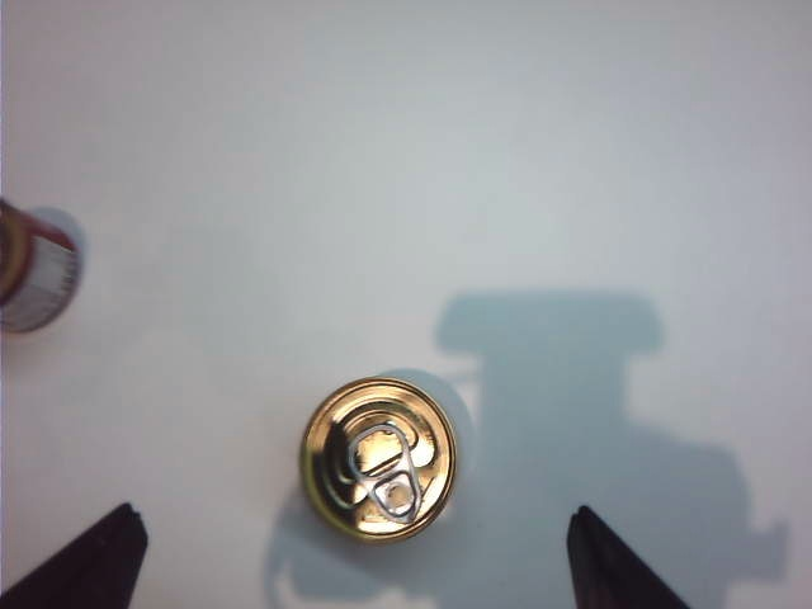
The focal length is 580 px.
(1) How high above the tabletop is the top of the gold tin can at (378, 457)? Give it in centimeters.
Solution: 3.8
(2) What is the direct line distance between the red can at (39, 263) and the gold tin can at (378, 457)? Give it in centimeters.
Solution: 16.8
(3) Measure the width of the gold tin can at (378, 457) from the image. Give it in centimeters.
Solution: 5.2
